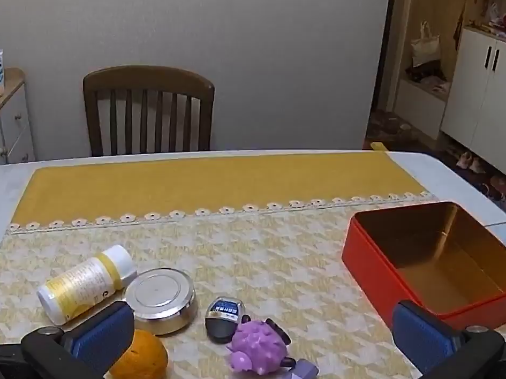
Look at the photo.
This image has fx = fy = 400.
[request] If this photo were flipped top-to-bottom, which side of the toy would the orange ball be on: left or right?
[reply] left
[request] Which should a helper touch first if told to work through the objects from right to left in this photo, the toy or the orange ball?
[reply] the toy
